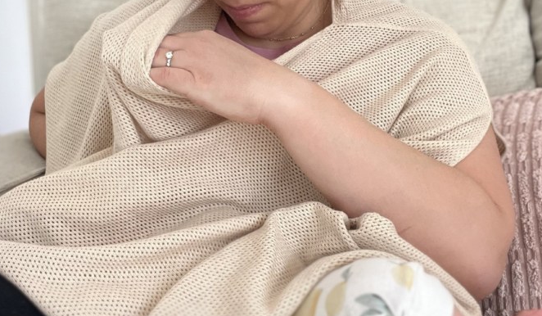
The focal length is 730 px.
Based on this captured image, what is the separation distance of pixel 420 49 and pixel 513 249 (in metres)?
0.31

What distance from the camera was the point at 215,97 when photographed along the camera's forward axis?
87 centimetres

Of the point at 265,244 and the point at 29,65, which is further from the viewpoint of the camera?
the point at 29,65

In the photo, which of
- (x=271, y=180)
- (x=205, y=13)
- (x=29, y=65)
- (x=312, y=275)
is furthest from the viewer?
(x=29, y=65)

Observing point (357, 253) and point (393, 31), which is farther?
point (393, 31)

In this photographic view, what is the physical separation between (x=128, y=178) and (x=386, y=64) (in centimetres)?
38

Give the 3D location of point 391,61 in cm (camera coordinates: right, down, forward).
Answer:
(16, -13, 99)

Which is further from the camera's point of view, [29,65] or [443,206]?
[29,65]

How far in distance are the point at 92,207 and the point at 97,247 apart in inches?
2.8

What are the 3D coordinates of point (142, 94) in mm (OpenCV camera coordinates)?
(-166, -82, 939)

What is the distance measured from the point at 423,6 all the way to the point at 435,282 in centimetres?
80

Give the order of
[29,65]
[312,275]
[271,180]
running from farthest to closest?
[29,65] > [271,180] > [312,275]

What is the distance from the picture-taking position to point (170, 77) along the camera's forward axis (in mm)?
886

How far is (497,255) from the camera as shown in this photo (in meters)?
0.91

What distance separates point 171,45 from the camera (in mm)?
920

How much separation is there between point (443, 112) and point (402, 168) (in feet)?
0.42

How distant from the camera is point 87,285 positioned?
82cm

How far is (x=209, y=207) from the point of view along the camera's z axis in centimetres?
95

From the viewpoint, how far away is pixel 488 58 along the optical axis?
1.36 metres

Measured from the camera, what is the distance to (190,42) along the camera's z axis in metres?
0.91

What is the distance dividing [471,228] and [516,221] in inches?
7.9

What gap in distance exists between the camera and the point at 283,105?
0.86 m

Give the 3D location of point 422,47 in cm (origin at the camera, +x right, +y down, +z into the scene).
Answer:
(21, -15, 100)
